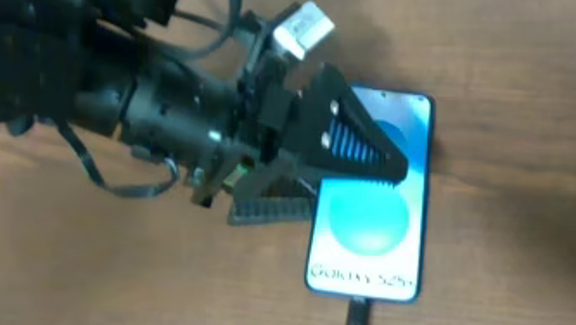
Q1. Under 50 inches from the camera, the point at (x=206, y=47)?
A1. Yes.

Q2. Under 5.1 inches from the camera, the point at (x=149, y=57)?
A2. No.

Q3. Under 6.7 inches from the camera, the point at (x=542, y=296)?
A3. No.

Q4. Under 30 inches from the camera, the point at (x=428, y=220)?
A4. Yes.

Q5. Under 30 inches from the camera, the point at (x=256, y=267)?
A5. Yes.

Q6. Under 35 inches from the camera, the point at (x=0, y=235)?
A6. Yes.

